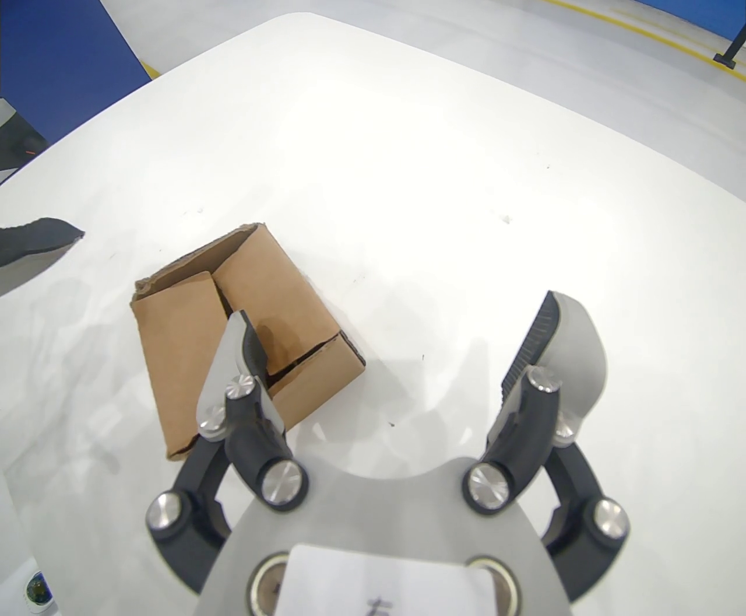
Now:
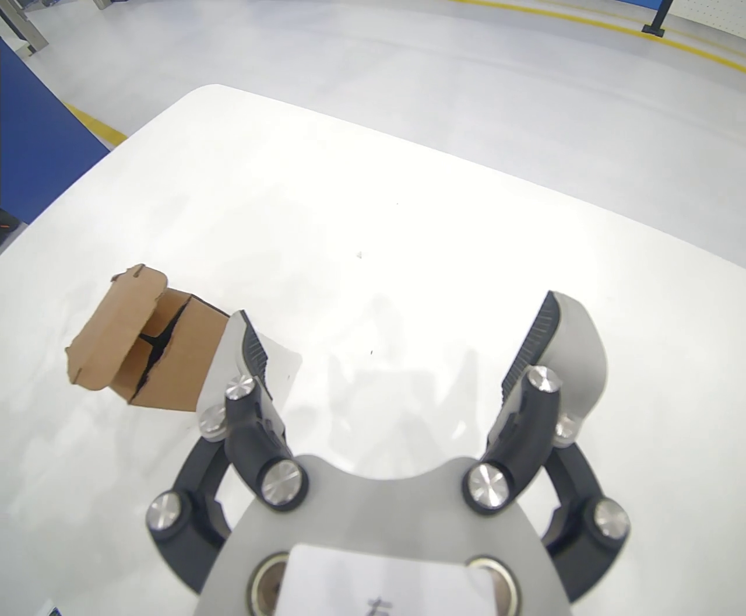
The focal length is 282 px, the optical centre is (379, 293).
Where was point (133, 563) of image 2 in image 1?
hidden
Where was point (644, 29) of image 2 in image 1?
[716, 58]
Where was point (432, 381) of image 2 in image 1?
[619, 387]
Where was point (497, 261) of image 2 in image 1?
[680, 251]
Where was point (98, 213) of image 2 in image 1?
[162, 128]
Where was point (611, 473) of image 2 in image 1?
out of view
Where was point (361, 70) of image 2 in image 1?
[420, 49]
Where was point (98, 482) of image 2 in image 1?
[147, 459]
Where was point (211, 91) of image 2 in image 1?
[301, 19]
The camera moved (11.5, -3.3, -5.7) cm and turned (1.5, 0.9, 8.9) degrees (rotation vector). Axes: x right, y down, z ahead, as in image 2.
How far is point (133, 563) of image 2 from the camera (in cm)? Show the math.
Match in image 1: hidden, so can't triangulate
Estimated depth ≈ 19.0 cm
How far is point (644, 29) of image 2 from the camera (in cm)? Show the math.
Match in image 1: (716, 58)
Lens distortion: too large to triangulate
Estimated depth ≈ 164.6 cm
